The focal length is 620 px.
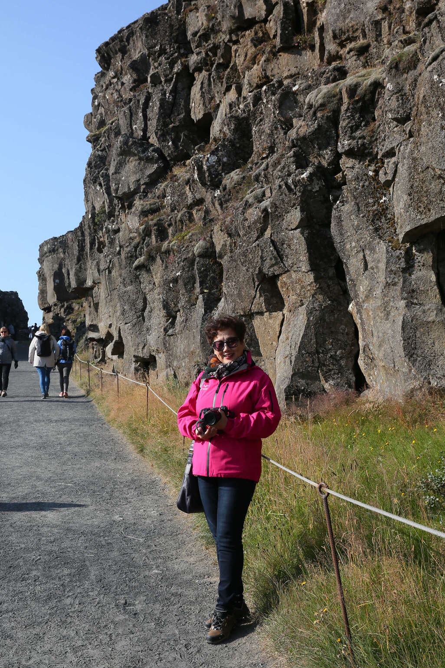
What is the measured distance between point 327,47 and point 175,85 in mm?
10921

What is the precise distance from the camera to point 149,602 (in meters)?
5.11

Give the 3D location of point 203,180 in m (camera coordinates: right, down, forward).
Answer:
(-0.61, -4.86, 19.67)

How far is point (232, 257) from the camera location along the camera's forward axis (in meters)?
15.7

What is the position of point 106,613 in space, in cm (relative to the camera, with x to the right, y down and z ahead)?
(-91, 218, 489)

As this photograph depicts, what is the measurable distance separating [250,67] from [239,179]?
190 inches

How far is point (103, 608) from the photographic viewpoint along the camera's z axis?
195 inches

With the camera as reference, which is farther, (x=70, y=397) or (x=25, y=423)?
(x=70, y=397)

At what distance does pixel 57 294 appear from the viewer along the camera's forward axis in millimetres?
50388

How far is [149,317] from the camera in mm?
23994

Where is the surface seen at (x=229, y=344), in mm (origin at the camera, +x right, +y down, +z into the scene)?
(53, 77, 4622)

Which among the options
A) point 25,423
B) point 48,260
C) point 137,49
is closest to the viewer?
point 25,423

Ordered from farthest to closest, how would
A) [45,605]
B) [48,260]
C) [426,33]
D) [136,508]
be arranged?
[48,260] > [426,33] > [136,508] > [45,605]

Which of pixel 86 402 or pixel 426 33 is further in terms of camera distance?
pixel 86 402

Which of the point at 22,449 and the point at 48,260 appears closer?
the point at 22,449

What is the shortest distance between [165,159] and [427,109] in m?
17.9

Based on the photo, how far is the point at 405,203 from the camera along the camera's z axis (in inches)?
426

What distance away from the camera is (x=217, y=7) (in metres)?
22.3

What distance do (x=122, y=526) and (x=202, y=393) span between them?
3.17 m

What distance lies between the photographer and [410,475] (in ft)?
20.9

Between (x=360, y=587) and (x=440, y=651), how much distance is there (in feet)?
2.44

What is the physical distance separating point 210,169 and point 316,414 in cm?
1026

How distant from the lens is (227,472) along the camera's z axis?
4318 millimetres
